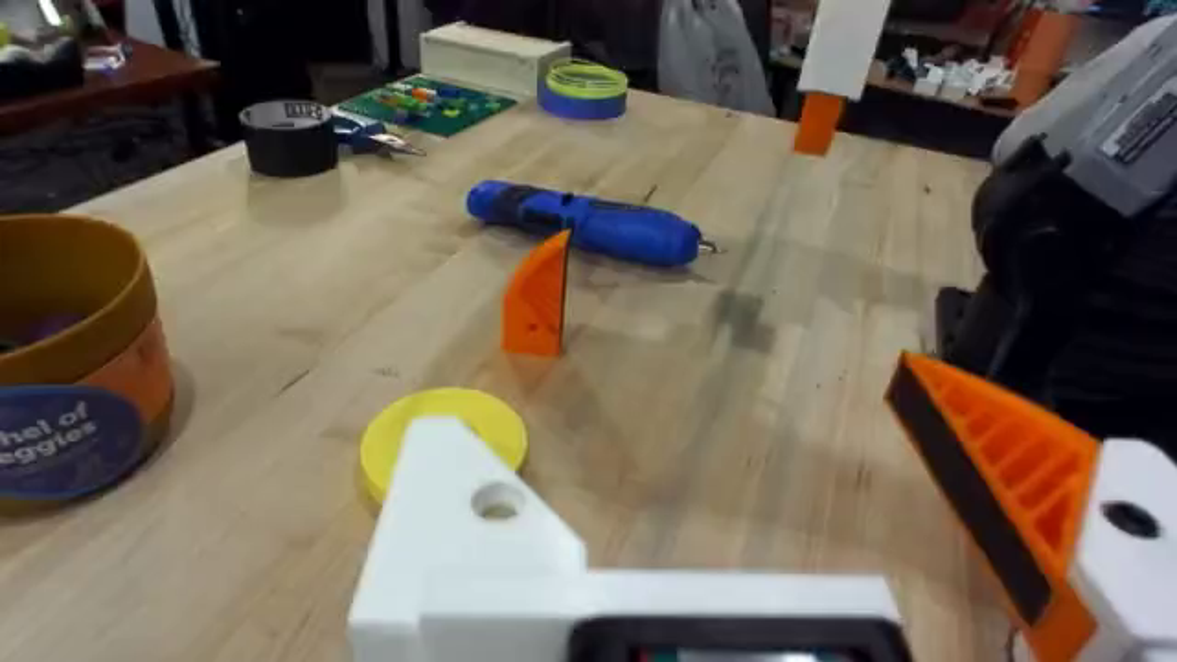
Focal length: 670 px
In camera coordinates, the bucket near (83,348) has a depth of 29.1 cm.
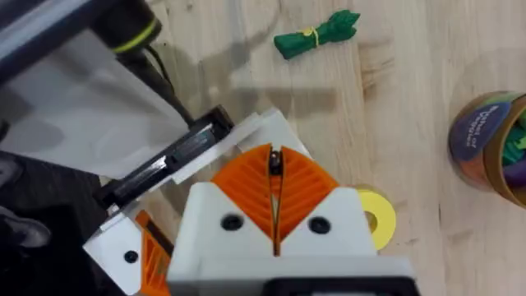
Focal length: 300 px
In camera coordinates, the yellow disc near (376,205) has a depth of 40.0 cm.
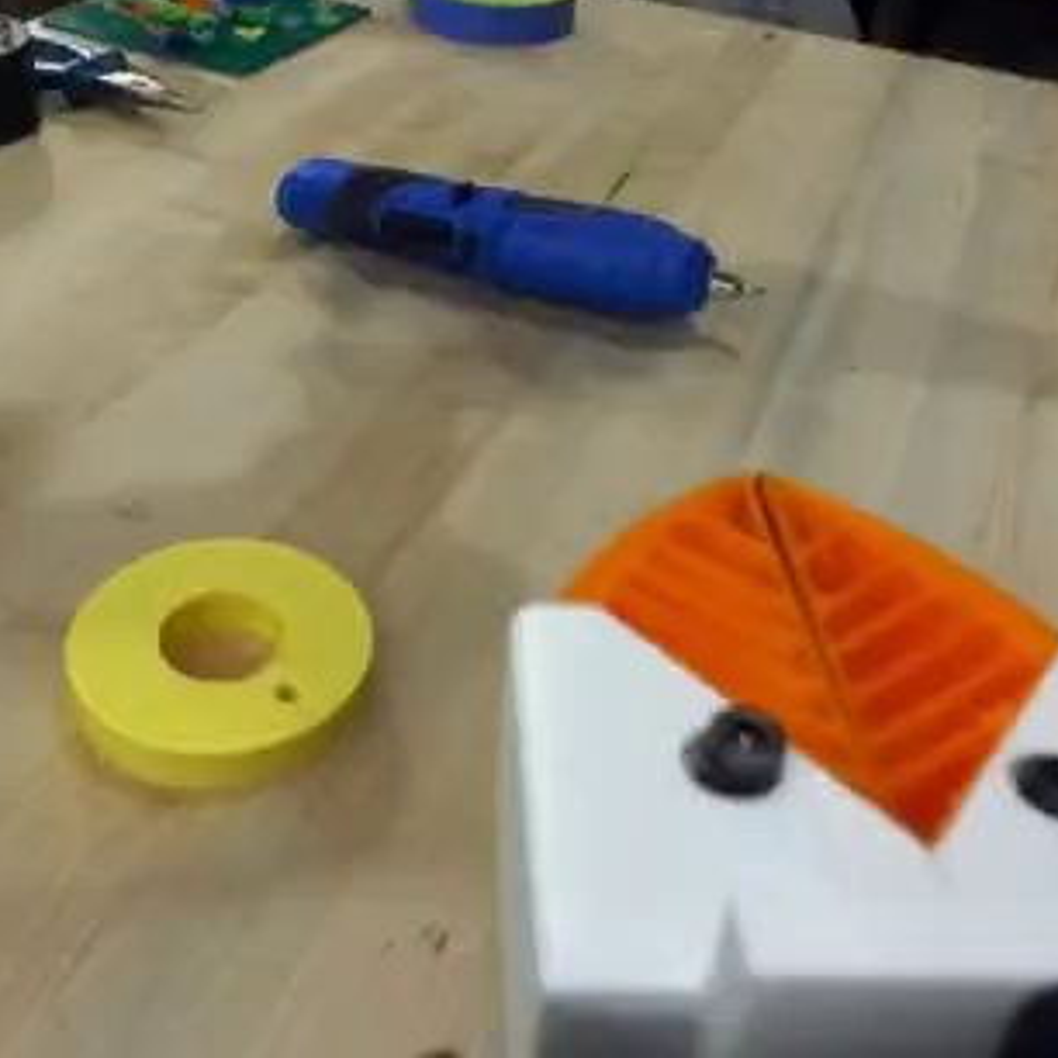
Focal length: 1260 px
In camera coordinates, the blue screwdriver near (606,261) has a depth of 54.4 cm.
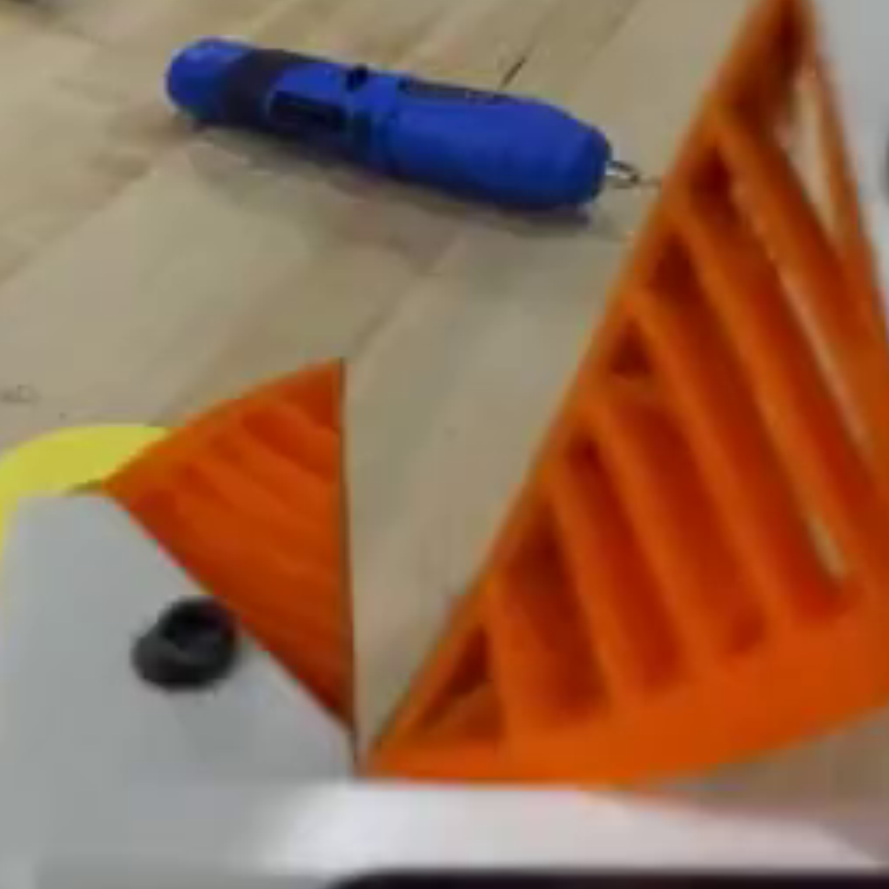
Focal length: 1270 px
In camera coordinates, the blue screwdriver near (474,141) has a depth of 54.7 cm.
